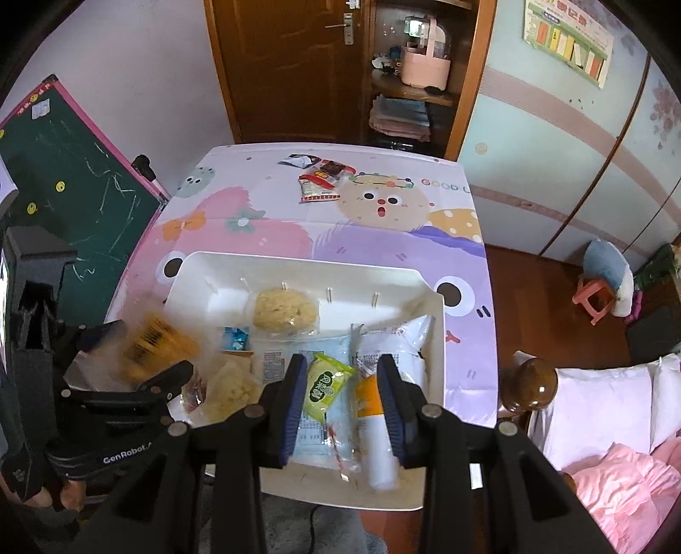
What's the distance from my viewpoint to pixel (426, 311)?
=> roughly 29.3 cm
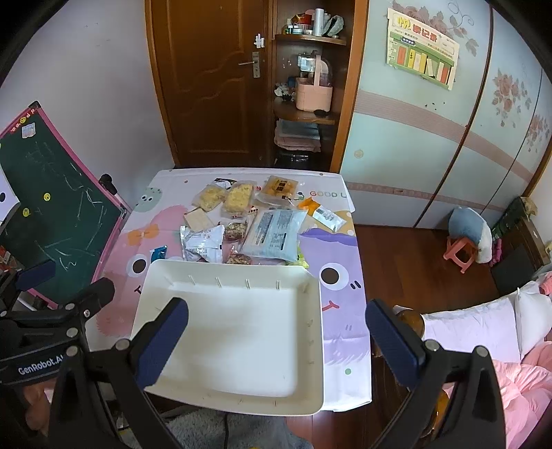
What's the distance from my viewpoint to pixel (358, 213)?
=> roughly 131.4 cm
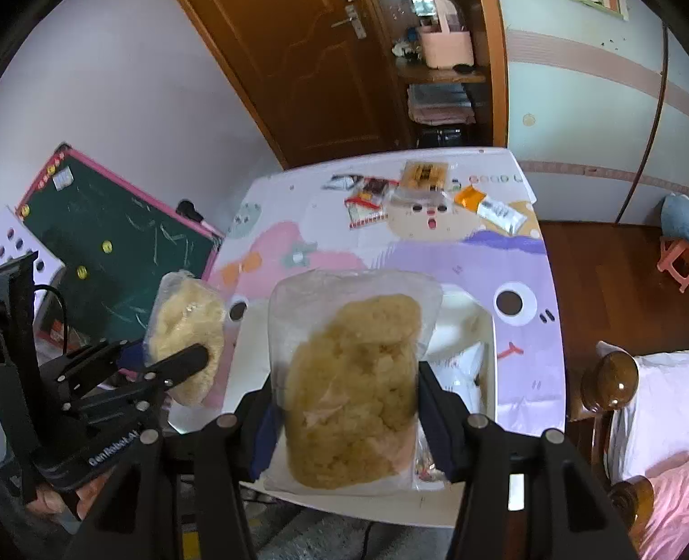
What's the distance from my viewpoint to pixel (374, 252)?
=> roughly 45.1 cm
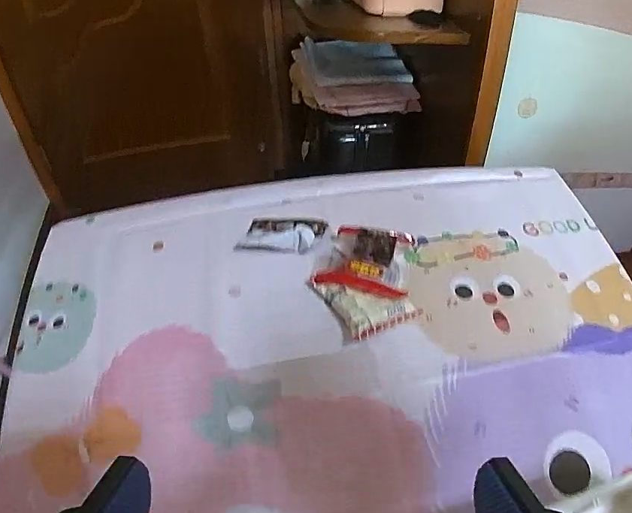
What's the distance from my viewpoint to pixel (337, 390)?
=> roughly 35.5 cm
